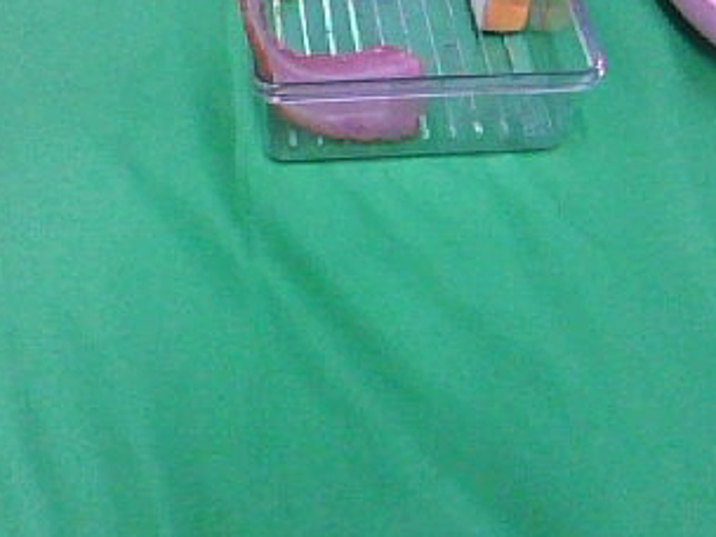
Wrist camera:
Checking: how far is pixel [394, 535] from my camera right now? I need it in inches.
14.7 inches
Please tell me the depth of pixel [90, 64] as seen from the camera. I need it in inches.
18.8 inches
distance camera pixel [399, 191]
I need it in inches.
17.8 inches
Distance, pixel [399, 191] to pixel [69, 368]? I need it in inches.
5.6 inches
Check whether the distance from the camera to pixel [69, 368] is below 8 inches. Answer yes or no.
No
